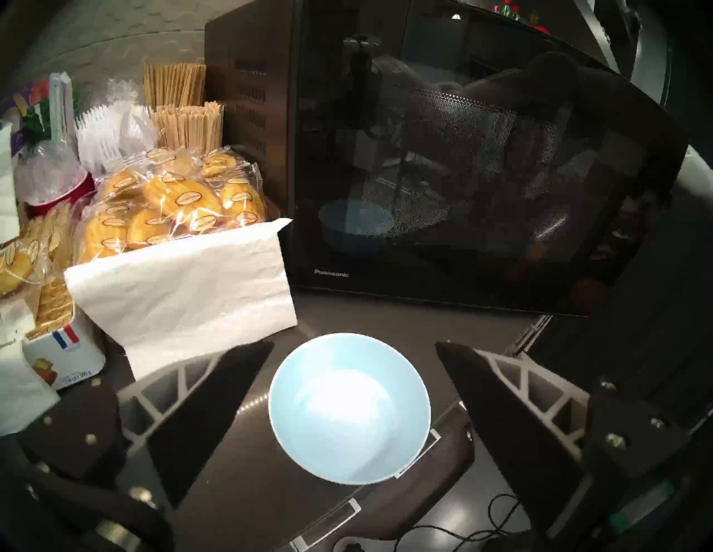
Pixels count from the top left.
(1) Give the depth of the spot at [506, 311] relative to the camera.
Options: 0.365 metres | 0.743 metres | 0.179 metres | 1.514 metres
Solution: 0.365 metres
(2) Which lies at a shorter distance from the camera: the spot at [363, 425] or the spot at [489, 311]?
Options: the spot at [363, 425] | the spot at [489, 311]
Solution: the spot at [363, 425]
(3) How far would I have to move to get from the spot at [374, 249] to the spot at [363, 425] in a straight line?
Options: 0.173 metres | 0.379 metres
Solution: 0.173 metres
(4) Estimate depth: the spot at [287, 322].
Options: 0.460 metres | 0.108 metres | 0.175 metres | 0.283 metres
Solution: 0.283 metres
(5) Of the spot at [249, 425] and the spot at [374, 249], which is a longer way from the camera?
Options: the spot at [374, 249] | the spot at [249, 425]
Solution: the spot at [374, 249]
(6) Range to the spot at [415, 421]?
Options: 0.124 metres | 0.199 metres
Solution: 0.199 metres
